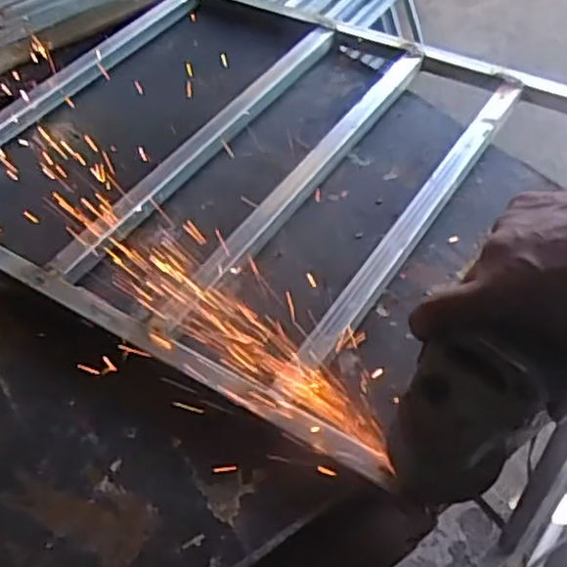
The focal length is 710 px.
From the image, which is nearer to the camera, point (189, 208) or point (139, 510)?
point (139, 510)

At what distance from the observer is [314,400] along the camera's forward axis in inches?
19.33

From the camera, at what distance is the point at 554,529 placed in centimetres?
116.9

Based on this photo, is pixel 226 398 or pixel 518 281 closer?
pixel 518 281

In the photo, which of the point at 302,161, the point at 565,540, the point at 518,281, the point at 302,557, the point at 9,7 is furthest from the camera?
the point at 565,540

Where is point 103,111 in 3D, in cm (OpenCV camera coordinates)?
(-19.1, -18.2, 75.3)

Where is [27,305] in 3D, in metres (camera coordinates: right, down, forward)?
(-0.206, 0.018, 0.575)

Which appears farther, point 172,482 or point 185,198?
point 185,198

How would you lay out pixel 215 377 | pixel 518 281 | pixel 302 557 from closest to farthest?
pixel 518 281 < pixel 302 557 < pixel 215 377

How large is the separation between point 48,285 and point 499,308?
1.165 ft

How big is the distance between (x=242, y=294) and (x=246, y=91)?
0.826ft

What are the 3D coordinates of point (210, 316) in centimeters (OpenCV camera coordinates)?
(-5.5, 2.5, 53.9)

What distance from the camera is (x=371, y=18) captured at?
2005mm

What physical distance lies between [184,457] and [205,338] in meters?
0.090

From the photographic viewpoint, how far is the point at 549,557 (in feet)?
3.817

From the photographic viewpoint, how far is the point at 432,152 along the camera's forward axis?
70.7cm

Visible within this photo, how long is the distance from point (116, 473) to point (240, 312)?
14.6 cm

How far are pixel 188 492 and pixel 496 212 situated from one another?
37.0cm

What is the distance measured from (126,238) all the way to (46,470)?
213mm

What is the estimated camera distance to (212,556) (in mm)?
448

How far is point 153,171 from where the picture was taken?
666 mm

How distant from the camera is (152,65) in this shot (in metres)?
0.766

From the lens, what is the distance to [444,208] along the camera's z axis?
2.113 ft
